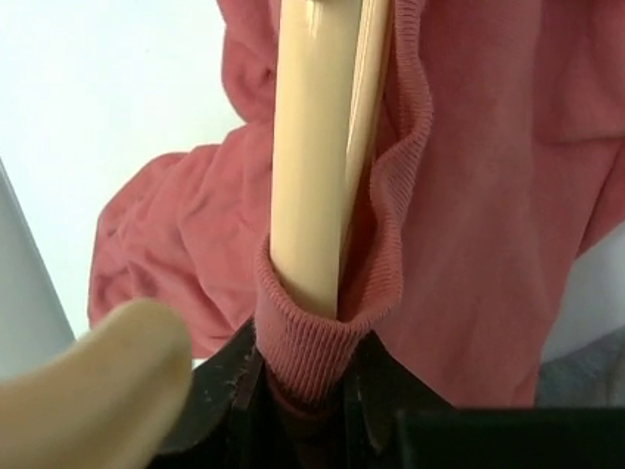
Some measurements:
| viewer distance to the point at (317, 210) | 9.8 cm |
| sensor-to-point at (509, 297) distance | 19.7 cm |
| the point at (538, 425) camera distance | 3.3 cm |
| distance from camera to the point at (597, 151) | 20.7 cm |
